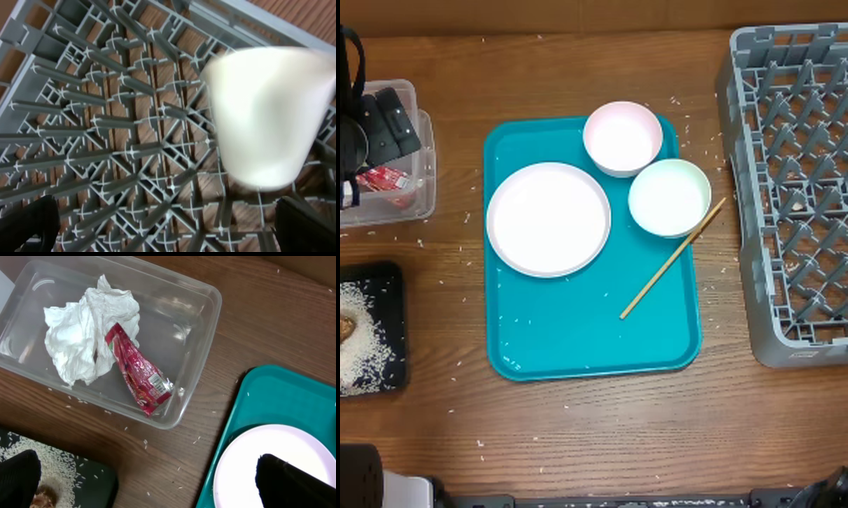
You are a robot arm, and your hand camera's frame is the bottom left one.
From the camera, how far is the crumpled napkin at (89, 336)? I'd estimate 34.7 cm.
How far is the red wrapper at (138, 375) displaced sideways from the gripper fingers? 1.6 cm left or so.
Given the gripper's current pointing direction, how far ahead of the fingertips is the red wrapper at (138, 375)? 23.5 cm or so.
